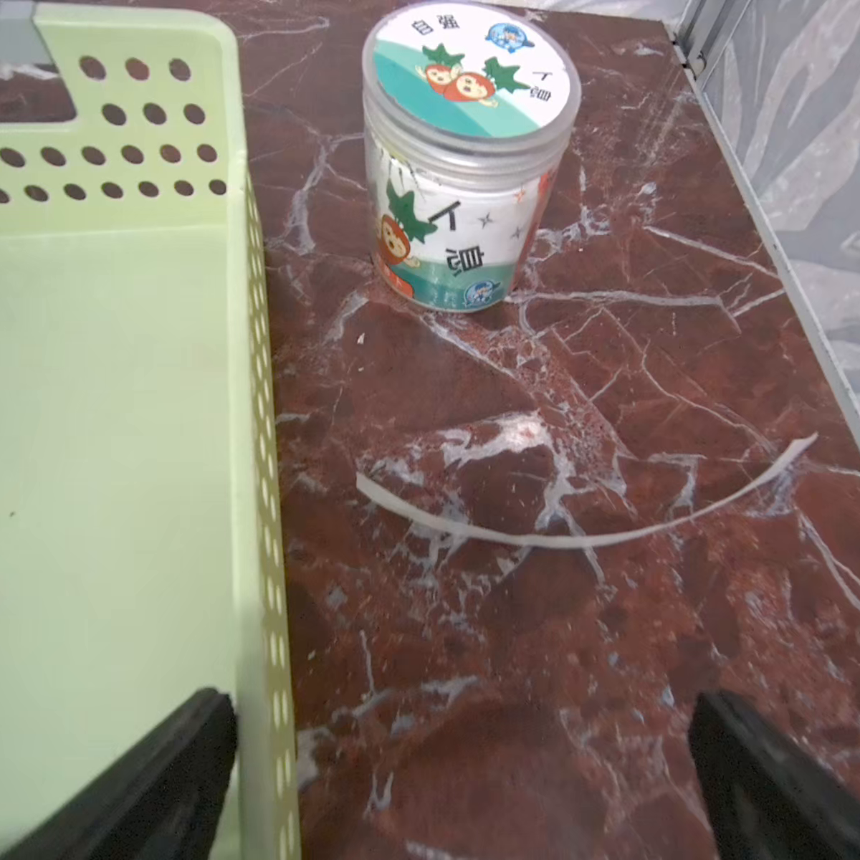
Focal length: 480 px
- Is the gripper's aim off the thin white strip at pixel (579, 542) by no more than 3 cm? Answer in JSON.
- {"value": false}
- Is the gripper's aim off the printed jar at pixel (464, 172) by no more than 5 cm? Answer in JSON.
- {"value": false}
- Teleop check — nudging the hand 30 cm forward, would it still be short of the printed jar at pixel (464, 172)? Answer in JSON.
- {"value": false}
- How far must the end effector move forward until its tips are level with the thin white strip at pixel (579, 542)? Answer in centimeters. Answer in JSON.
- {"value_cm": 10}
